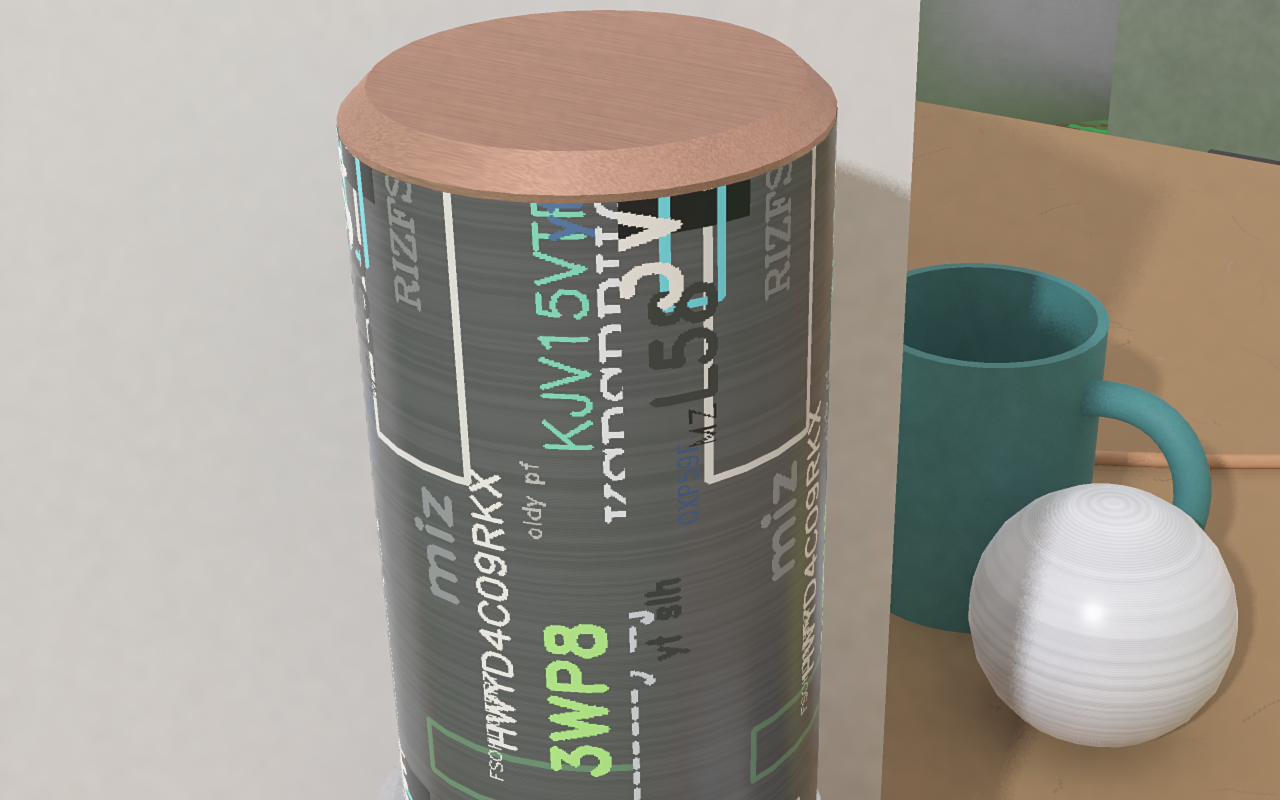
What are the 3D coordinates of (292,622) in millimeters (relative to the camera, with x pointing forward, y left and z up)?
(347, 64, -41)

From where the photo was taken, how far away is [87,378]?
12.10 inches

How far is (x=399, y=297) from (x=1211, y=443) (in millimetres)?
447

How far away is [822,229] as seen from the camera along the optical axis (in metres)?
0.245

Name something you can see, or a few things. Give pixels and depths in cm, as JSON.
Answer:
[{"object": "can", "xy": [597, 402], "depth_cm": 23.4}, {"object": "ball", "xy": [1103, 615], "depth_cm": 45.0}]

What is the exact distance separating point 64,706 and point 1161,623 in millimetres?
255

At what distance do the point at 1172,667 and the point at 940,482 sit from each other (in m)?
0.088

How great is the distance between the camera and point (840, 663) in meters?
0.429

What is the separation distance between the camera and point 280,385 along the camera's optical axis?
0.326m

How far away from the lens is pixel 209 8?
0.293 meters

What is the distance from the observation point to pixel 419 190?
22.8 cm

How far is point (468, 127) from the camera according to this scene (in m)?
0.231

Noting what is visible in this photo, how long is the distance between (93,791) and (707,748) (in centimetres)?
13.4

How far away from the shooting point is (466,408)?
239 millimetres

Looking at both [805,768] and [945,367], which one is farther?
[945,367]

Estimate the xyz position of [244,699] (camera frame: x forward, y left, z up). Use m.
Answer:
(0.349, 0.073, -0.055)

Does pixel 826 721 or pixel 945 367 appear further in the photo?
pixel 945 367

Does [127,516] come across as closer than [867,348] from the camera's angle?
Yes
